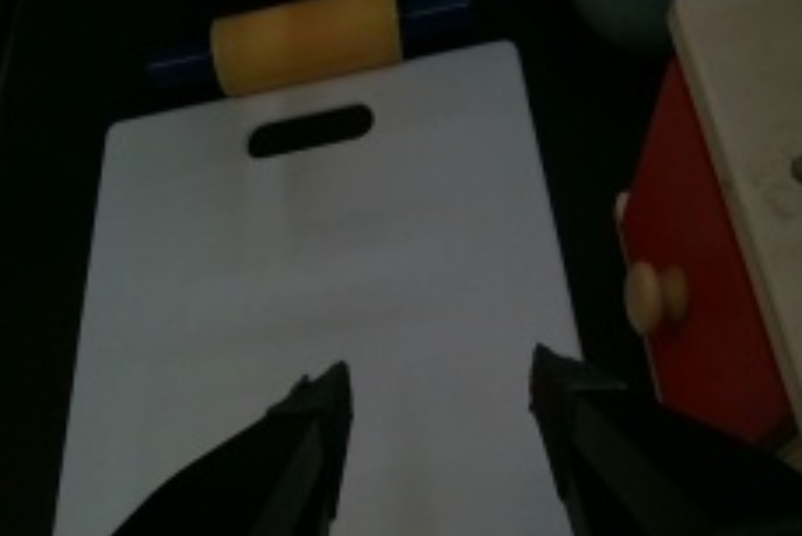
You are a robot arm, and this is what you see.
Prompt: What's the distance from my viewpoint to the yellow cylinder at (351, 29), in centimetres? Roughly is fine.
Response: ~32 cm.

